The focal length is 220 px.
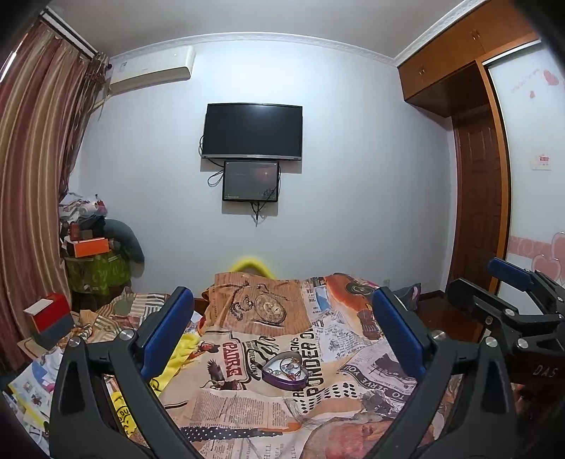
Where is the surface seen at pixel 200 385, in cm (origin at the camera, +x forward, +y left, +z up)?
(35.6, 18.0, -34.6)

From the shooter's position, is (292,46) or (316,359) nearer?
(316,359)

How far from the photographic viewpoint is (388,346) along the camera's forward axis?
18.37 inches

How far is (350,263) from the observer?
175.1 centimetres

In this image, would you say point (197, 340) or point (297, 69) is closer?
point (197, 340)

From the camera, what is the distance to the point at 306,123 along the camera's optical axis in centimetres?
157.6

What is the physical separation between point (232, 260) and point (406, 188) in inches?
65.15

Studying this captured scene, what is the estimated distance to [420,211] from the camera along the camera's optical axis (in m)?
1.789

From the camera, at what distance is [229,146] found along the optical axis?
1.461 m

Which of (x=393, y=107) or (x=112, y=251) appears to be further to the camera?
(x=393, y=107)

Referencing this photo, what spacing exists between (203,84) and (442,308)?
308.8cm

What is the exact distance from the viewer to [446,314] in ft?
5.144

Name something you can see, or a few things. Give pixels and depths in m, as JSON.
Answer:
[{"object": "TV", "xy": [253, 131], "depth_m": 1.469}, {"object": "printed bedspread", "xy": [367, 381], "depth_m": 0.342}, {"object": "purple heart-shaped tin", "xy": [284, 373], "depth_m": 0.396}]

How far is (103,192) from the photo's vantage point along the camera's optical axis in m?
1.415

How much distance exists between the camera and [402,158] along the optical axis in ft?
5.600

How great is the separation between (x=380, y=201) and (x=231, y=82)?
161.6 centimetres

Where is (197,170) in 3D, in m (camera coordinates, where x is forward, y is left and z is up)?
(1.521, 0.650, 0.438)

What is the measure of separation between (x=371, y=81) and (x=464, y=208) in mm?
1557
